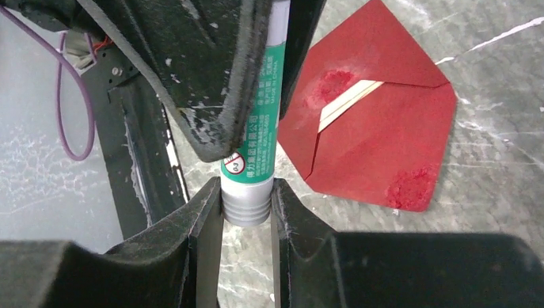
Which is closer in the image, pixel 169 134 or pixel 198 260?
pixel 198 260

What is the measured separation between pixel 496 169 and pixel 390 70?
12.6 cm

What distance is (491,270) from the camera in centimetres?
3.3

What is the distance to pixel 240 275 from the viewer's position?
0.395 m

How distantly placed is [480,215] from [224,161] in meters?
0.273

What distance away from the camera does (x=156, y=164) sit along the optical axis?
440 millimetres

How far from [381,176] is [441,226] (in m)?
0.068

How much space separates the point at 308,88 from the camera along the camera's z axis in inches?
14.10

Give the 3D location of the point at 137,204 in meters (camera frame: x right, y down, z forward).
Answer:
(-0.178, 0.067, 0.450)

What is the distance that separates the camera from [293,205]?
0.357 feet

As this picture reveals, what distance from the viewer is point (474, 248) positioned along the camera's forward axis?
0.111 feet

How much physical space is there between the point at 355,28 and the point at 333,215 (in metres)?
0.189

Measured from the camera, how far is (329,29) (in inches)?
13.92

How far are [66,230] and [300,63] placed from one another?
524 millimetres

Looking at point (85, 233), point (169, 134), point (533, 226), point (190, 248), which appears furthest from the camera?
point (85, 233)

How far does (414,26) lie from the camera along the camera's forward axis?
0.322 metres

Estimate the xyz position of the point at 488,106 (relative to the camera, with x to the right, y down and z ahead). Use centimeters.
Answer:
(18.7, -4.1, 29.9)

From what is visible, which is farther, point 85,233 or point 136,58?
point 85,233

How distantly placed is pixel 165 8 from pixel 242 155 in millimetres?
51

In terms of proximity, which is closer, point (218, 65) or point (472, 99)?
point (218, 65)

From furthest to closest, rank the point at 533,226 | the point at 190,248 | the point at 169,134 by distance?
the point at 169,134
the point at 533,226
the point at 190,248

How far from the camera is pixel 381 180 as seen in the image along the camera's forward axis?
32.3 centimetres

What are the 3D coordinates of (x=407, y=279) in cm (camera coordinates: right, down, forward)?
(1.2, 1.1, 3.2)
